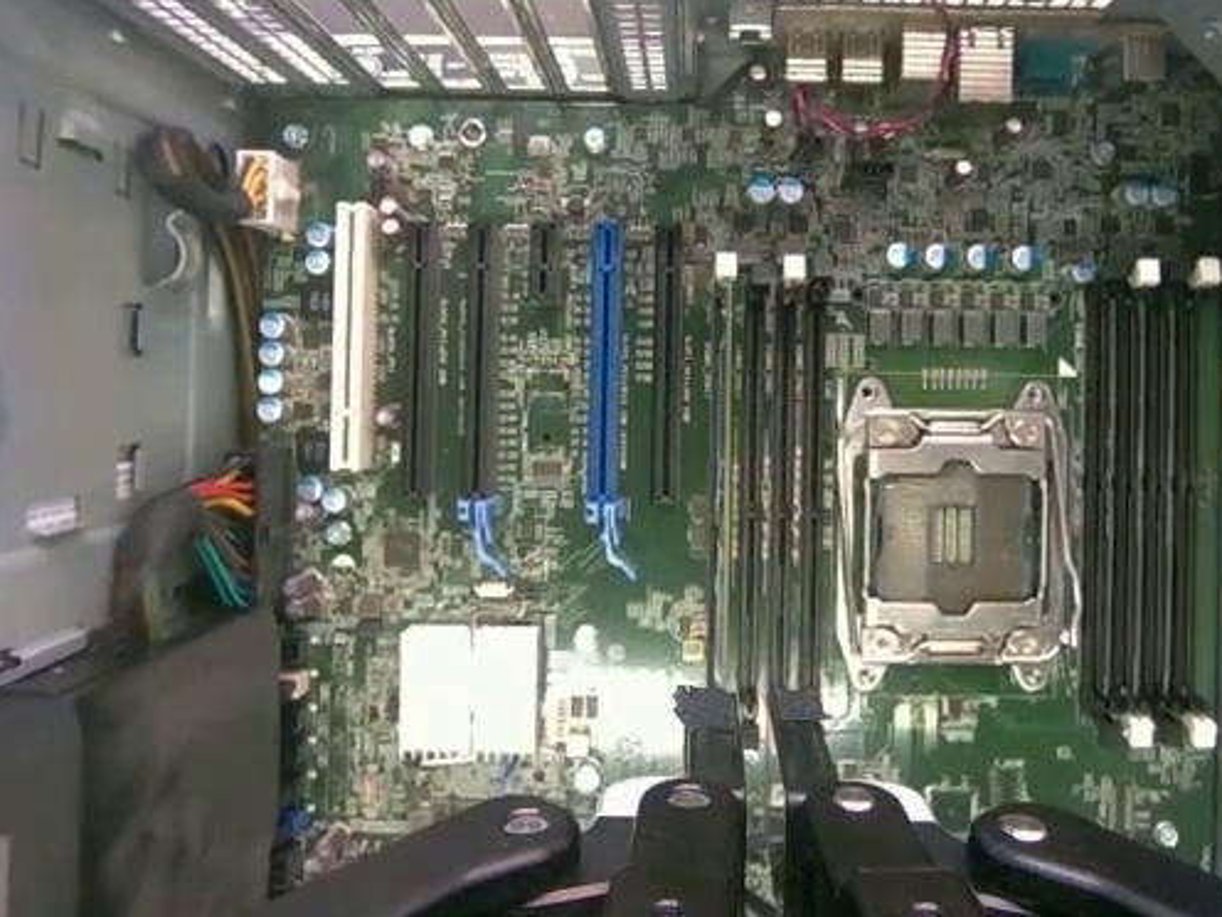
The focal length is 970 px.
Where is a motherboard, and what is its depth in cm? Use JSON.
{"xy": [663, 400], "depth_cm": 32.6}
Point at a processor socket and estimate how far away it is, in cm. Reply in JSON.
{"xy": [954, 536], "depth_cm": 32.5}
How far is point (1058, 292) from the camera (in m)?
0.330
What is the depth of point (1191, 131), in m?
0.333
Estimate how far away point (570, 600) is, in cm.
32.5
